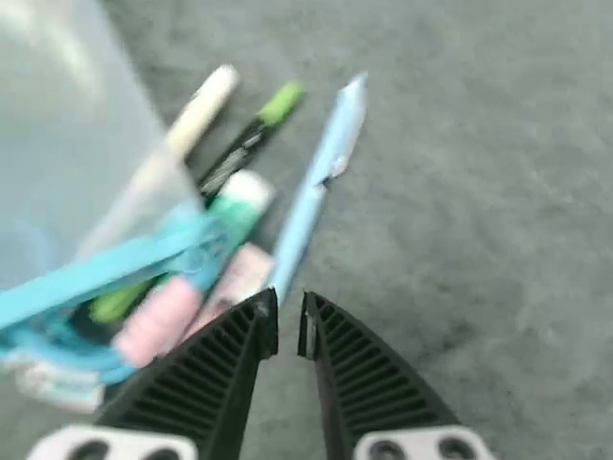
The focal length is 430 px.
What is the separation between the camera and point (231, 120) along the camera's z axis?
0.208 metres

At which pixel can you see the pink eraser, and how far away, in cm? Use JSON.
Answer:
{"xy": [158, 321], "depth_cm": 15.4}

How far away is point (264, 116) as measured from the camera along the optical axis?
206mm

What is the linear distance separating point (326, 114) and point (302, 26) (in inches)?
2.10

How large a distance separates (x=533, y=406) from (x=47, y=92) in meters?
0.266

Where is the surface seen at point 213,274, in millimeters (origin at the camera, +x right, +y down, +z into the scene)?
(-39, 17, 165)

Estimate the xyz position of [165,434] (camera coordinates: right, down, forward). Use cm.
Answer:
(-2.6, 3.5, 7.5)

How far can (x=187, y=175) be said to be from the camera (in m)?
0.195

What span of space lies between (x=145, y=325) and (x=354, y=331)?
0.084 metres

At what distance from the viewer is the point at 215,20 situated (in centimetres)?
22.0

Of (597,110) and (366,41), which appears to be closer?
(366,41)

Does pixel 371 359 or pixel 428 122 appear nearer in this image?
pixel 371 359

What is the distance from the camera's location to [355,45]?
24.0cm

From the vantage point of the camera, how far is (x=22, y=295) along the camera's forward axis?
0.122 meters

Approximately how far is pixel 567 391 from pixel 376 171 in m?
0.146

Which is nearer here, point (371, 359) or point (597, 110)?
point (371, 359)

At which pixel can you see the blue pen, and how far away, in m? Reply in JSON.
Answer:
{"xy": [321, 187], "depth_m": 0.206}

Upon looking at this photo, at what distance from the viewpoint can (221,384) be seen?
9.1 cm

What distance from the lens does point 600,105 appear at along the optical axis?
277mm
